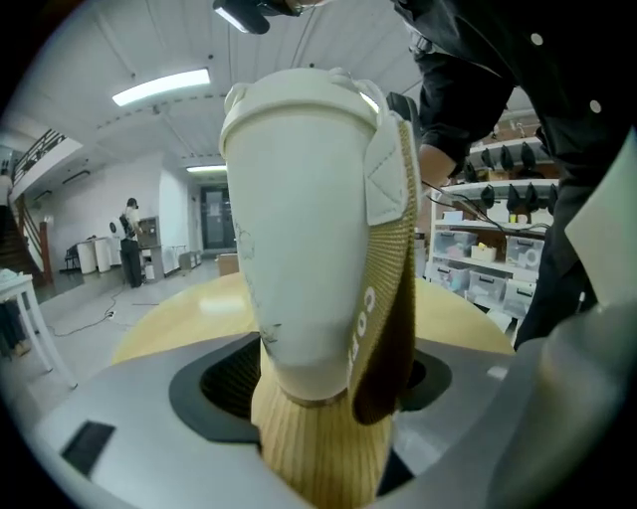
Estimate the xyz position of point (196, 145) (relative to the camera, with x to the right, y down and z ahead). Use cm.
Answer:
(-268.3, -245.8, 234.6)

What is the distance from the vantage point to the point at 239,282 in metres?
0.35

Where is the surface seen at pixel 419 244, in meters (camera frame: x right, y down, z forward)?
(1.750, -0.203, 2.293)

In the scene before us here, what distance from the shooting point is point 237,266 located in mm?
2246

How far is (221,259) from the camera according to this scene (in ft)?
7.08

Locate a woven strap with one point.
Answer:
[383,297]

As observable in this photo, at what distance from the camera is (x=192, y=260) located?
328.6 centimetres

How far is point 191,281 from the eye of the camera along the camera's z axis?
2.29m

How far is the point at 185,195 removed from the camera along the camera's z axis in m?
3.26

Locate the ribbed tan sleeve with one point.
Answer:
(319, 452)

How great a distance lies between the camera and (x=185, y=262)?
3053 millimetres

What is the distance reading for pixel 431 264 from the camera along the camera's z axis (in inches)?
71.90

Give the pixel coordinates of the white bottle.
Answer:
(298, 230)
